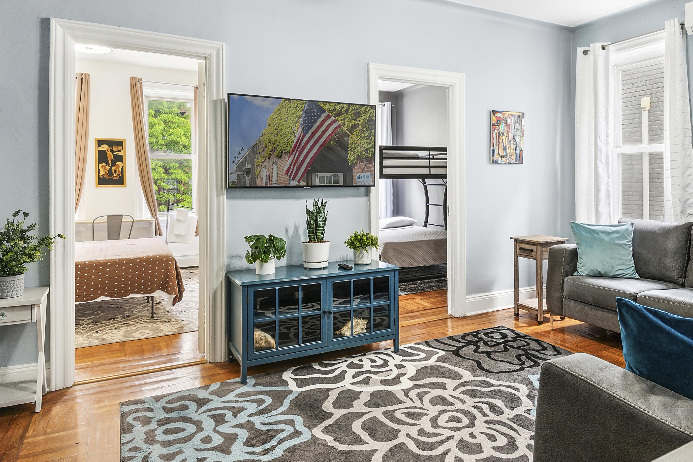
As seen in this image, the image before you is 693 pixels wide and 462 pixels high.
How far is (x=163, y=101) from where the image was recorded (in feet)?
23.1

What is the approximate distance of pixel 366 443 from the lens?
2.40 meters

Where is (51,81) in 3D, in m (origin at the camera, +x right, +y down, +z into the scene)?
(-1.68, -0.87, 2.98)

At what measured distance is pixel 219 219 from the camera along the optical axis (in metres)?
3.48

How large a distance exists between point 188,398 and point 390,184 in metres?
5.55

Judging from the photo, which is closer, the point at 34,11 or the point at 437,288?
the point at 34,11

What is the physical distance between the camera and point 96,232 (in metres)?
6.40

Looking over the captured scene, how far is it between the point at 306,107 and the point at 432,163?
3096 mm

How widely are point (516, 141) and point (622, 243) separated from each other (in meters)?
1.38

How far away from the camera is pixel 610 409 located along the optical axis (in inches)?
51.0

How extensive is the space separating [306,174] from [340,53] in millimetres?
977

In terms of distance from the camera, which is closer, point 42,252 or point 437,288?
point 42,252

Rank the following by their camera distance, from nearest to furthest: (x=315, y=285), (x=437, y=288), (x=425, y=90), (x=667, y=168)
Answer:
1. (x=315, y=285)
2. (x=667, y=168)
3. (x=437, y=288)
4. (x=425, y=90)

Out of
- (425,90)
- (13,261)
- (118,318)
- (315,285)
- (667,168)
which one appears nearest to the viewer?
(13,261)

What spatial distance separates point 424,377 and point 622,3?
3.58m

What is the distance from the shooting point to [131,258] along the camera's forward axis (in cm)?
440

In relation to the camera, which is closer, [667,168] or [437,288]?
[667,168]

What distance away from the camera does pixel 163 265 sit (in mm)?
4537

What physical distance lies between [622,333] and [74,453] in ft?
7.78

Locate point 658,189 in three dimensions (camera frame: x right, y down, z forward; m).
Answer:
(2.80, -0.37, 4.30)

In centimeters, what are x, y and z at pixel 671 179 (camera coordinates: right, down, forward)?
(269, -42, 395)

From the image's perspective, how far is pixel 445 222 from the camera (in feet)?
21.4

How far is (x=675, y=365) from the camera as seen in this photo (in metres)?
1.26
